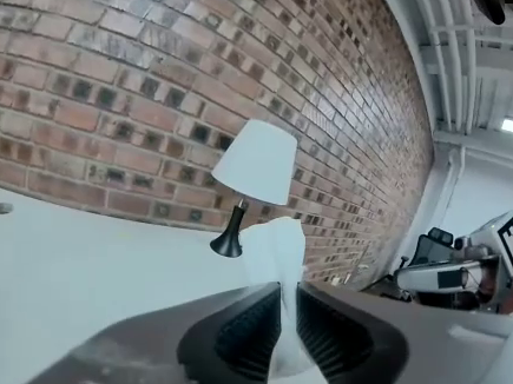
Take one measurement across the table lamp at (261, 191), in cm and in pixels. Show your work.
Actual size: about 15.1 cm
Edges: (225, 185), (287, 196)
Size in the image = sqrt((287 - 225)^2 + (196 - 185)^2) = 63 px
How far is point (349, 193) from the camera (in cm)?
102.1
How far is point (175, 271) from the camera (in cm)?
32.3
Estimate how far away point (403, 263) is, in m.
1.816
